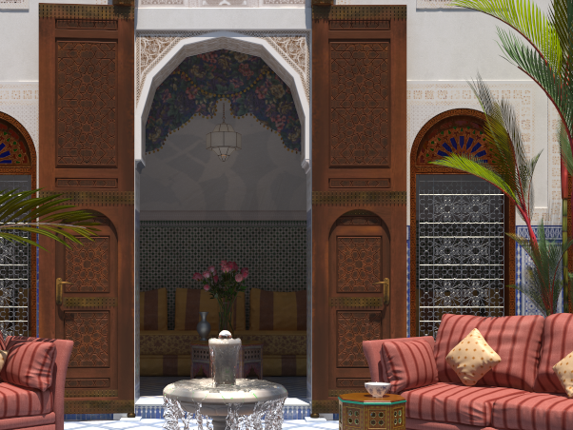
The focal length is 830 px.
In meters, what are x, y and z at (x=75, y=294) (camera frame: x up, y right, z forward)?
(-0.48, -1.27, 4.94)

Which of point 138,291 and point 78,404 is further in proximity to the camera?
point 138,291

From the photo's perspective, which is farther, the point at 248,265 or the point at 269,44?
the point at 248,265

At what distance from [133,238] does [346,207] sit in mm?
1307

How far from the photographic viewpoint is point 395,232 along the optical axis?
5.13 metres

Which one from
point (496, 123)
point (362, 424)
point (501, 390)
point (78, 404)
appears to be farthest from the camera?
point (78, 404)

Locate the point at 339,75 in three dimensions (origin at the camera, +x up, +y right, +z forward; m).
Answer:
(0.84, 0.31, 5.20)

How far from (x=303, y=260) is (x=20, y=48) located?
3.26 meters

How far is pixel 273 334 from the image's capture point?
6.71 m

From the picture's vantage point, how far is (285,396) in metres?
2.63

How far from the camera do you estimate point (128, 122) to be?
5.07 metres

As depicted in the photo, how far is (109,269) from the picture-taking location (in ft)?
16.4

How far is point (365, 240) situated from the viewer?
5.13 metres

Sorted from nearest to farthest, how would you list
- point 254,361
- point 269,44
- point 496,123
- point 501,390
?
point 501,390, point 496,123, point 269,44, point 254,361

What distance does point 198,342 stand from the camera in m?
6.04

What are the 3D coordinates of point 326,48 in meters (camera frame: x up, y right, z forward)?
(1.00, 0.23, 5.20)

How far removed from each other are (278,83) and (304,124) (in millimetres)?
407

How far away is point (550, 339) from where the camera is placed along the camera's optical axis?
13.1 feet

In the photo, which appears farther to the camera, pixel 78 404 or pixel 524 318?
pixel 78 404

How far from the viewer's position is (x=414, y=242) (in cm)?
520

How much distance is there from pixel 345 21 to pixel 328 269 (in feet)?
4.96

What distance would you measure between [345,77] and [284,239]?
253 centimetres

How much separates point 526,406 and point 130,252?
2490 millimetres
